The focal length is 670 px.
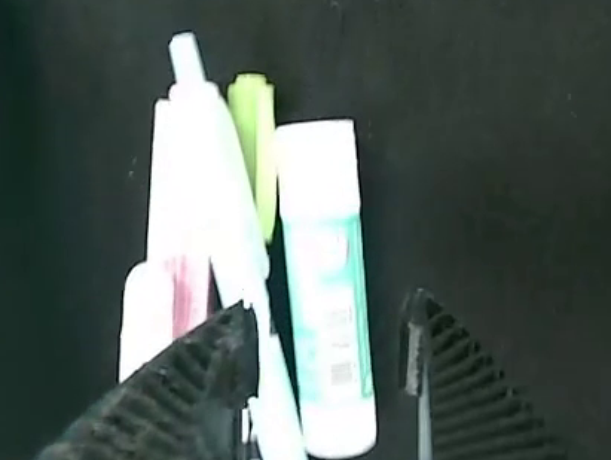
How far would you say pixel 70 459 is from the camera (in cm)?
9.0

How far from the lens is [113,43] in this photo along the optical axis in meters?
0.173

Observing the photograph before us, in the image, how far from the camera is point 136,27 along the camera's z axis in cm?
17.3

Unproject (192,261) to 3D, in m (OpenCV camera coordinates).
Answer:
(-0.028, 0.008, 0.164)

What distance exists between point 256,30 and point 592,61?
0.088m

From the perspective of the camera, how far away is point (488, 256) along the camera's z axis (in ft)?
0.603

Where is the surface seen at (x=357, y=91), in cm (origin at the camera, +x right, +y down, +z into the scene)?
(1.4, -3.6, 17.6)

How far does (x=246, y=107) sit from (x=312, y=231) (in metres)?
0.035

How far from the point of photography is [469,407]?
0.106 meters

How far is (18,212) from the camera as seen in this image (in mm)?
178

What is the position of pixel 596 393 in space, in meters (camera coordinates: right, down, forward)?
(0.082, 0.046, 0.190)

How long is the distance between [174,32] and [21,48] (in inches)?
1.52

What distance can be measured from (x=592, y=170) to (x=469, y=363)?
3.53 inches

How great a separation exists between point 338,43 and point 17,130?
86mm

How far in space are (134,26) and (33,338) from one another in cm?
8.7

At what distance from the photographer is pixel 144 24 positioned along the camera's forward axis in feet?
0.567

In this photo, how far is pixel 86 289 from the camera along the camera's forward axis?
0.181 meters

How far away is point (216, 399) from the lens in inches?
4.34
